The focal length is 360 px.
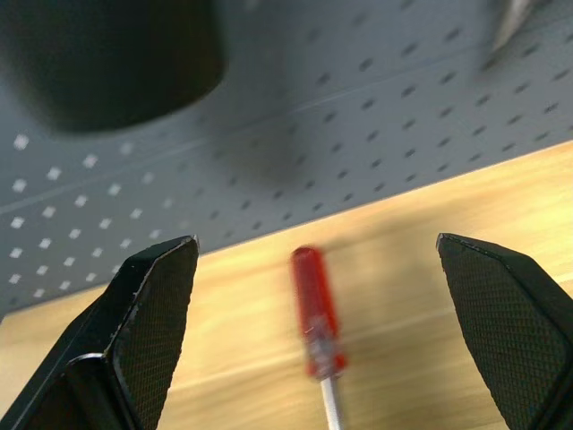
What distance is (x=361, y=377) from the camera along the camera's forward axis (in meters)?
0.201

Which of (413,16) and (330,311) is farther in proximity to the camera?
(330,311)

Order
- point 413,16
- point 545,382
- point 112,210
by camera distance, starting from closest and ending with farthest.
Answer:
point 545,382, point 413,16, point 112,210

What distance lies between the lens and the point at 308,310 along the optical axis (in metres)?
0.225

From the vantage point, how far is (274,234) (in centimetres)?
27.9

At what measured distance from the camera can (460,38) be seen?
204 millimetres

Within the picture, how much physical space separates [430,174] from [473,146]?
37mm

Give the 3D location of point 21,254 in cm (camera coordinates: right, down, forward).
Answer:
(-22.3, 3.0, 29.4)

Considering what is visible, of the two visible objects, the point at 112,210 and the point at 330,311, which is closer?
the point at 330,311

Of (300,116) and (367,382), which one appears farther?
(300,116)

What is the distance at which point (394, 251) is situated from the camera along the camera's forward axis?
247mm

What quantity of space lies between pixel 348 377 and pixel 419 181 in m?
0.166

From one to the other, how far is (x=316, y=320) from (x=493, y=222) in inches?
5.49

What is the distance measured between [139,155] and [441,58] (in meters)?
0.201

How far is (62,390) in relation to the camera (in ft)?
0.177

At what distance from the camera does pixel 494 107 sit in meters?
0.247

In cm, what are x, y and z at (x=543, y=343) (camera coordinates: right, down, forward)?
(4.6, 2.2, 6.2)

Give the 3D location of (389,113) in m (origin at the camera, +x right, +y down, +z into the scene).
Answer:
(0.070, -0.072, 0.239)

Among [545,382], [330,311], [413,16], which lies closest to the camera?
[545,382]

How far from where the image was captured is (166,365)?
7.7cm

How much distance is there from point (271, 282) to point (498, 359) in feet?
0.628

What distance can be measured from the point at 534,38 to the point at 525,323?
0.219 metres

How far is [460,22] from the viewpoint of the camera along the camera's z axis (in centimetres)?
19.6
